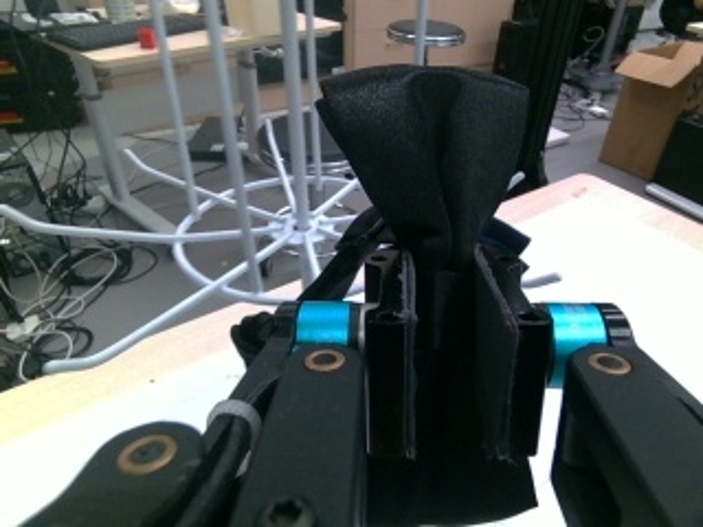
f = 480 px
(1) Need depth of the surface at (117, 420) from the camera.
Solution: About 14.6 in.
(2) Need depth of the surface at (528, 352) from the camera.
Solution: About 2.9 in.
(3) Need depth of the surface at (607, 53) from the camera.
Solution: About 124.6 in.
